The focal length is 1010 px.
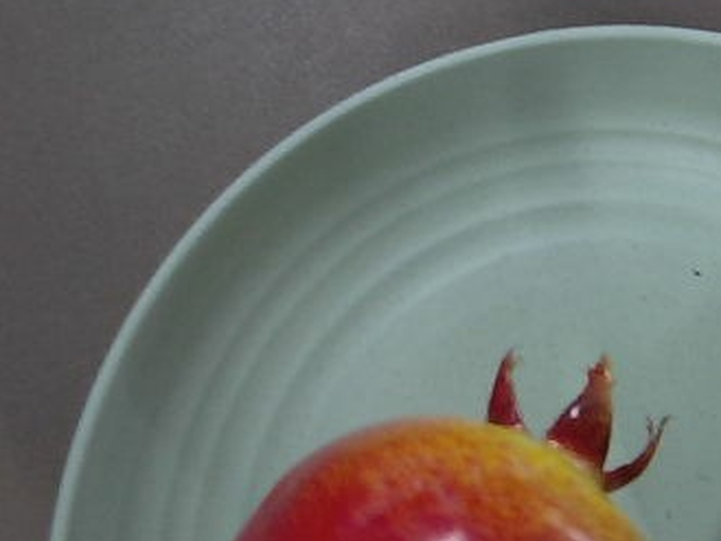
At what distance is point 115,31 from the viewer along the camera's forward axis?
9.28 inches

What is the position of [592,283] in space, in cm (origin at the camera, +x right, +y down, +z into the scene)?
(5.0, 0.3, 21.9)

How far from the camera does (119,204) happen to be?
231 millimetres

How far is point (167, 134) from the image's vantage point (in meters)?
0.233

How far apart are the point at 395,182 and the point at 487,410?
52 mm

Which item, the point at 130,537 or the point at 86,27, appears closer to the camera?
the point at 130,537

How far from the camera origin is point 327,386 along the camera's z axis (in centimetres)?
21.5

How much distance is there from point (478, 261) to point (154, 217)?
74 millimetres

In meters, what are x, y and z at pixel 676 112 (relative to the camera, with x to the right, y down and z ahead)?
(0.068, -0.034, 0.213)

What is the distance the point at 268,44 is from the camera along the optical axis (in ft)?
0.769

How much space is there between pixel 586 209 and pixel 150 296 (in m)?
0.094

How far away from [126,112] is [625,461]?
135mm

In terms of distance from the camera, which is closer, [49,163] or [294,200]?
[294,200]

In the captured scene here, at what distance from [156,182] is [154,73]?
2.6 centimetres

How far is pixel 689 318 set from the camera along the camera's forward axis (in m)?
0.218

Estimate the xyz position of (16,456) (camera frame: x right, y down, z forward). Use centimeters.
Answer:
(-7.5, 4.0, 22.5)

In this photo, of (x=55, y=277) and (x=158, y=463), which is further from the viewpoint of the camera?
(x=55, y=277)

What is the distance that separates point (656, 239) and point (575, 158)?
0.025 metres

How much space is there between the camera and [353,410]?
0.215 meters

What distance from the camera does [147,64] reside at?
0.769 feet

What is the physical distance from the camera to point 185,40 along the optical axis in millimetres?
235
